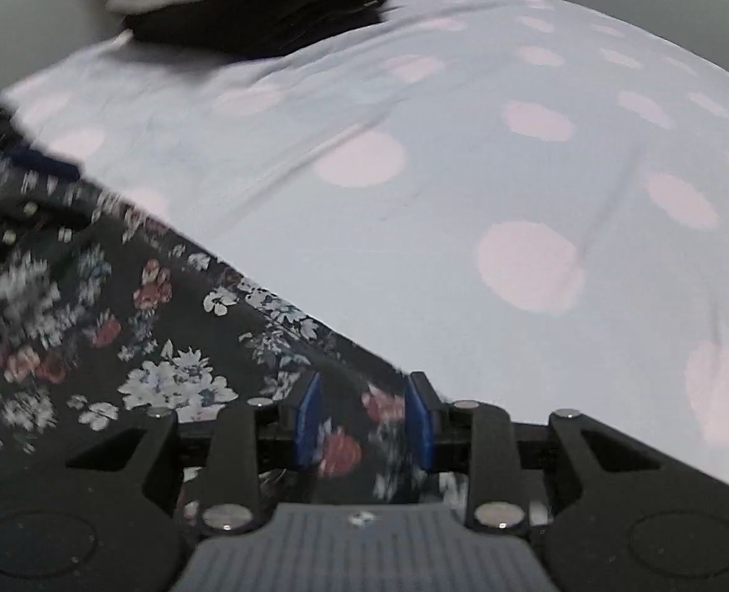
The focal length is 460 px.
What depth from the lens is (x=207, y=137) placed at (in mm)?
380

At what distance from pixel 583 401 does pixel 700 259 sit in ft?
0.58

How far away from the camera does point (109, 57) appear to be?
0.56m

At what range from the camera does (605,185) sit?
34.3 centimetres

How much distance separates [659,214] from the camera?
0.32 meters

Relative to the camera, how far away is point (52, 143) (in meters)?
0.40

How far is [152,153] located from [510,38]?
495mm

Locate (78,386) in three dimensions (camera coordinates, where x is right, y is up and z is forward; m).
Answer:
(-0.144, -0.047, 0.203)

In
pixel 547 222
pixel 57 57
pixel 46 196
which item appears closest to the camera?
pixel 46 196

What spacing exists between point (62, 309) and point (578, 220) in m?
0.34

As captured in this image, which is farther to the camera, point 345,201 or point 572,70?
point 572,70

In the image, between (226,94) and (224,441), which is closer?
(224,441)

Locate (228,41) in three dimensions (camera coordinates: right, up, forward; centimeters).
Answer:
(-16.1, 30.0, 48.1)

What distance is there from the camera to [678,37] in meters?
1.19

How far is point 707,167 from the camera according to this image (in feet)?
1.24

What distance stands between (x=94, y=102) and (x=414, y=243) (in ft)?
1.41

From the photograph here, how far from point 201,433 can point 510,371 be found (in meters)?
0.18

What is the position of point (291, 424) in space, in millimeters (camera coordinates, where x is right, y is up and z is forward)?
(-15, -28, 97)

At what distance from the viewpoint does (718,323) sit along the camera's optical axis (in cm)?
25.4

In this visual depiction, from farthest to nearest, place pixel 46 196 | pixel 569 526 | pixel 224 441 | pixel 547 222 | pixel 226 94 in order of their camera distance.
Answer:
pixel 226 94, pixel 547 222, pixel 46 196, pixel 224 441, pixel 569 526

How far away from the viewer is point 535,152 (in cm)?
36.7

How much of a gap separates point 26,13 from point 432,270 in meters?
1.52

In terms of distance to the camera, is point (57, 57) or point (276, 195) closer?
point (276, 195)
